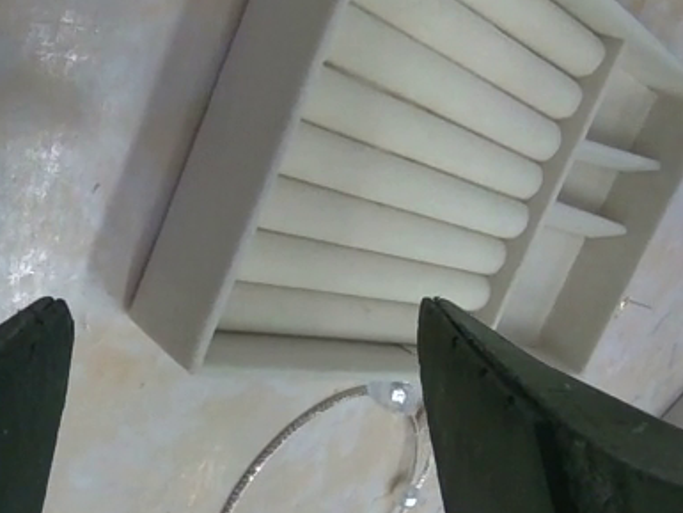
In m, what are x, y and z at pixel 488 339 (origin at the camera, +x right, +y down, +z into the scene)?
(0.022, 0.013, 0.121)

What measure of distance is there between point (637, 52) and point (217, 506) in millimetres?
218

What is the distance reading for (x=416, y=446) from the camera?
343mm

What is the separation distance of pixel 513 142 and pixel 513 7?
1.87 inches

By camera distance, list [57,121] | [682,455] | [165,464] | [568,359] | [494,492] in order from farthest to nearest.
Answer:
[568,359], [165,464], [57,121], [494,492], [682,455]

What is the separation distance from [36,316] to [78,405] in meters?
0.09

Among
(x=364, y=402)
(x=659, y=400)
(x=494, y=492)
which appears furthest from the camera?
(x=659, y=400)

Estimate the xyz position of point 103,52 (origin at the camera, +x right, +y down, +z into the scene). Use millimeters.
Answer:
(-53, -45, 163)

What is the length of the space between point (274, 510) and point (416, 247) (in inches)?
4.50

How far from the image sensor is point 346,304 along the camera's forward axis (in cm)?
23.7

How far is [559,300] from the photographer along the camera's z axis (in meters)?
0.36

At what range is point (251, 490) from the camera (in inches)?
10.70

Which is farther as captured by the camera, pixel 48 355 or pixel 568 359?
pixel 568 359

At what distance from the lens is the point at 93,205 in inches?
6.97

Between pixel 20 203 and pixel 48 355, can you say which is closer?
pixel 48 355

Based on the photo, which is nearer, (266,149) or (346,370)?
(266,149)

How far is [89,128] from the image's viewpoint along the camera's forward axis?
0.17 metres

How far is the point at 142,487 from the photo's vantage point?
9.14 inches

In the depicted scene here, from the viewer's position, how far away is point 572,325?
1.170 feet

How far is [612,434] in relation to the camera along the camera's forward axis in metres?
0.09

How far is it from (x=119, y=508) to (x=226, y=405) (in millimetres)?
44

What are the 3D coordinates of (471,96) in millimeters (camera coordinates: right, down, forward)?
(38, -48, 236)

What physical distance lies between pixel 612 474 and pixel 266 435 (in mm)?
199
